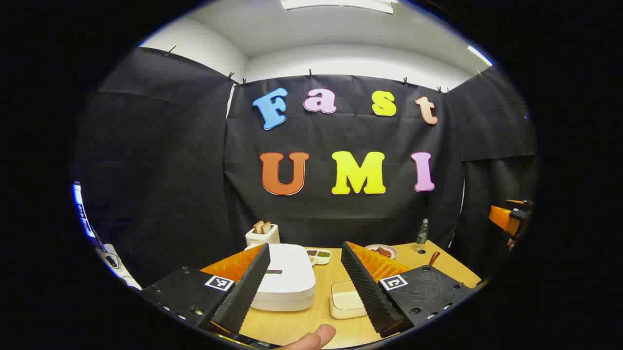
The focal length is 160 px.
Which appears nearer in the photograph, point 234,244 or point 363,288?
point 363,288

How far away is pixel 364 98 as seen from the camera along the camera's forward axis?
923 millimetres

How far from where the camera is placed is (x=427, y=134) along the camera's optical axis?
84.8 cm

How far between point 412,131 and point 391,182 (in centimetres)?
45.0

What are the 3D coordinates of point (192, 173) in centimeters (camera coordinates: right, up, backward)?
(-69.0, 2.6, -70.5)

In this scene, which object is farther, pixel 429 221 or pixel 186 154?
pixel 429 221

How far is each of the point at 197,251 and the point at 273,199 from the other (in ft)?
2.166

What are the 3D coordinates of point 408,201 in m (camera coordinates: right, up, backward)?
(0.643, -0.175, -0.873)

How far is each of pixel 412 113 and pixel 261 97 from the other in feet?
3.684

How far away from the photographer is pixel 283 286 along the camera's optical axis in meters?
0.278

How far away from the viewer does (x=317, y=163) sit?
96.5cm

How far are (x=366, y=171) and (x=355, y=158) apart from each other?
11.6cm

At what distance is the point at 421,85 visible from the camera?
0.835 metres

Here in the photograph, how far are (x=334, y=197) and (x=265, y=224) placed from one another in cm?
45.6

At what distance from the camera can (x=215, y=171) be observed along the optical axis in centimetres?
86.6

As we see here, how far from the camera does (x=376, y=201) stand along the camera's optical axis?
2.997ft

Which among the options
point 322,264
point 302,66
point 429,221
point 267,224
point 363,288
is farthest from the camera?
point 302,66

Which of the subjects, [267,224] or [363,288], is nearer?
[363,288]

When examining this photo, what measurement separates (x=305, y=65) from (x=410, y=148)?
1.143 metres

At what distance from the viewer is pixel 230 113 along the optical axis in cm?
94.6

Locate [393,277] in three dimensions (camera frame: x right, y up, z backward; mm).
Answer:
(49, -67, -63)

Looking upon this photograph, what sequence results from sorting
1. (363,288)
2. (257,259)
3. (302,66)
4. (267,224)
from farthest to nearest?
1. (302,66)
2. (267,224)
3. (257,259)
4. (363,288)

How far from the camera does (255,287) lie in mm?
86
